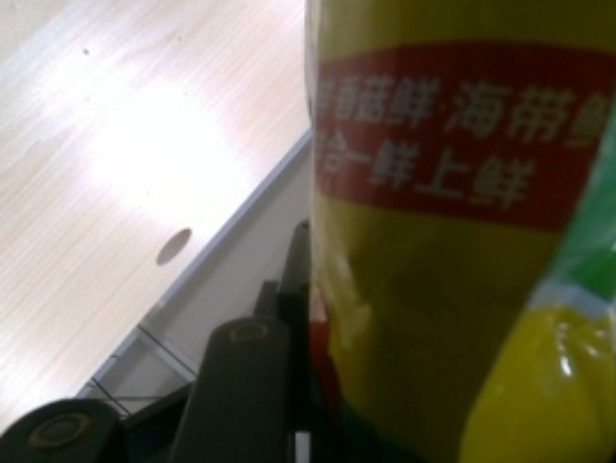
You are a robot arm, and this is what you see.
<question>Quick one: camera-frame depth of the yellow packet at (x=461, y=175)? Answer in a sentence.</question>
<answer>The camera is 2.1 in from the yellow packet at (x=461, y=175).</answer>
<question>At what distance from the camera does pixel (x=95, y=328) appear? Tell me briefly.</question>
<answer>Maybe 21.3 in.</answer>
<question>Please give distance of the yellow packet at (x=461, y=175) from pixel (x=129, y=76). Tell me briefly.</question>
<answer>Just about 11.7 in.</answer>
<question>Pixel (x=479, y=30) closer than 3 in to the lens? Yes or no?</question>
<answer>Yes.</answer>
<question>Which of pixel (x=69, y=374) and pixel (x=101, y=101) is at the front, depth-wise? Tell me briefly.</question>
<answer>Pixel (x=101, y=101), it seems.</answer>
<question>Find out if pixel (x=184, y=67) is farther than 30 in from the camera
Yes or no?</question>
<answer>No.</answer>
